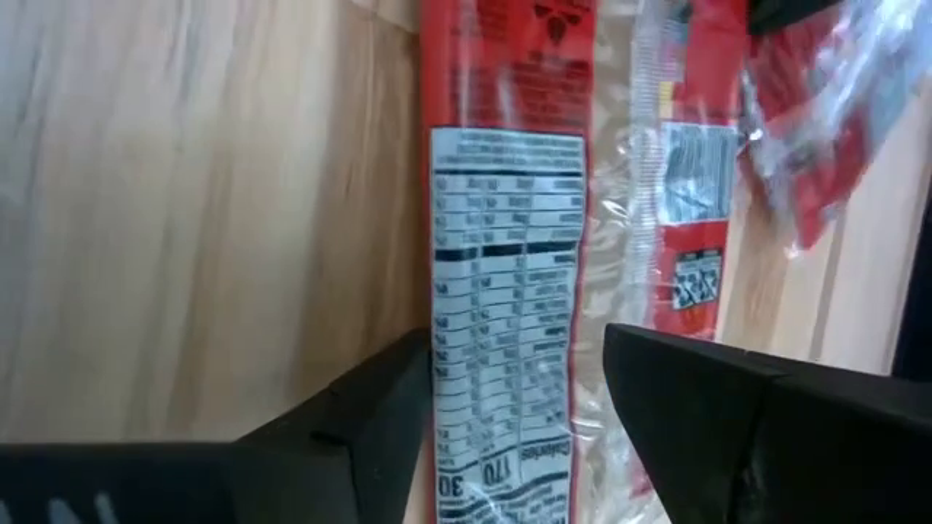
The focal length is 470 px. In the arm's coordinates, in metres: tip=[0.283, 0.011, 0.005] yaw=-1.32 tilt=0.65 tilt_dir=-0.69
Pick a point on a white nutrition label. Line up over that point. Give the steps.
White nutrition label: pixel (501, 277)
Going straight down, the gripper lands at: (513, 348)
Error right in the image ≈ -0.005 m
Error up in the image ≈ 0.017 m
Image right, in the arm's axes = (cos(yaw), sin(yaw)) = (cos(-1.32), sin(-1.32)) = (0.248, -0.969)
Image up, in the arm's axes = (-sin(yaw), cos(yaw)) = (0.969, 0.248)
Move = error right * image right + error up * image up = -0.005 * (0.248, -0.969) + 0.017 * (0.969, 0.248) = (0.015, 0.009) m
New position = tip + move = (0.283, 0.011) + (0.015, 0.009) = (0.298, 0.020) m
Length of the move = sqrt(0.015^2 + 0.009^2) = 0.017 m
Lined up before the move (within 0.02 m)? 0.017 < 0.02, so yes
